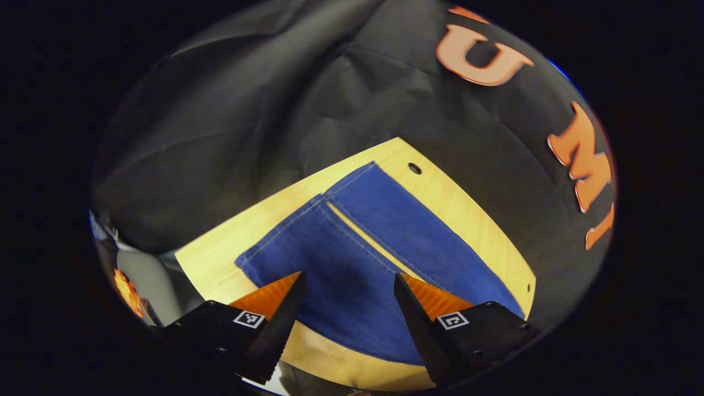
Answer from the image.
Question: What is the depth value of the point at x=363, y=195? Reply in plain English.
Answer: Along the camera's viewing axis, the point at x=363, y=195 is 33.2 cm out.

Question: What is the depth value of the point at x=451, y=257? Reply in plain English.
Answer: Along the camera's viewing axis, the point at x=451, y=257 is 31.2 cm out.

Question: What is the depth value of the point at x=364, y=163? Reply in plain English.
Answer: Along the camera's viewing axis, the point at x=364, y=163 is 40.0 cm out.

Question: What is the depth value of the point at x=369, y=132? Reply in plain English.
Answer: Along the camera's viewing axis, the point at x=369, y=132 is 63.8 cm out.

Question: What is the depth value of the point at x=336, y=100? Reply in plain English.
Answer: Along the camera's viewing axis, the point at x=336, y=100 is 59.2 cm out.

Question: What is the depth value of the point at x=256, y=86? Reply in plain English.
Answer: Along the camera's viewing axis, the point at x=256, y=86 is 35.3 cm out.

